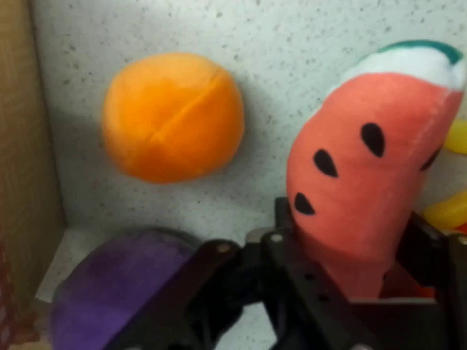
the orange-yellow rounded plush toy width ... 5.4 cm
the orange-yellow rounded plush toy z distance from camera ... 12.8 cm
